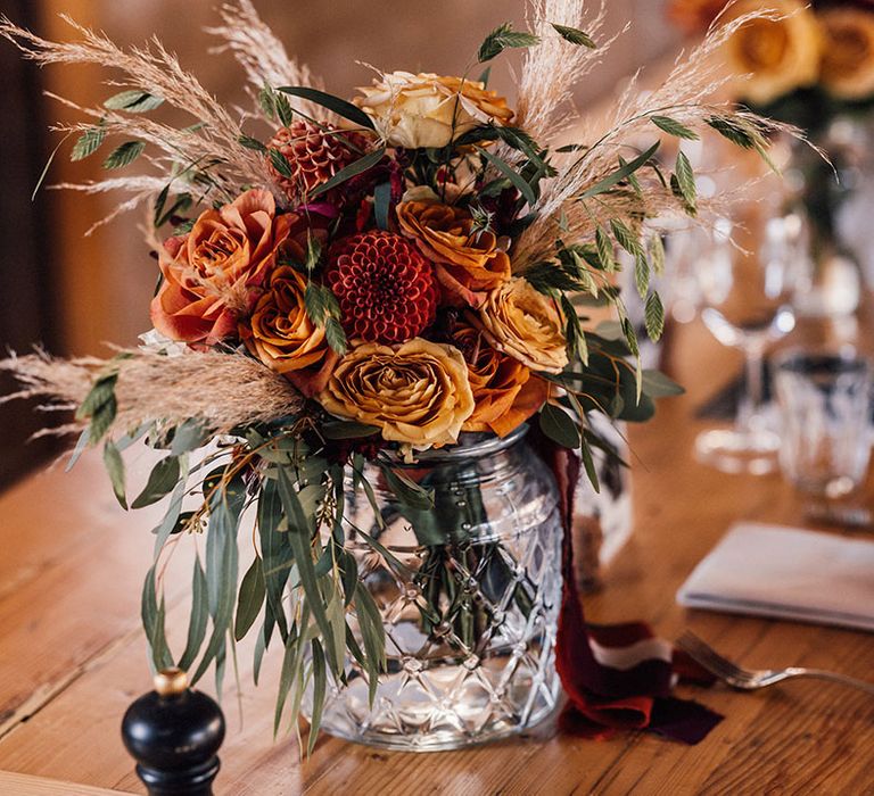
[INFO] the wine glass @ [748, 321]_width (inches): 2.8
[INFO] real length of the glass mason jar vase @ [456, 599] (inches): 6.7
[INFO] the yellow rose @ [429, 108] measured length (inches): 3.1
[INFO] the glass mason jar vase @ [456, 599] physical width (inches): 4.2
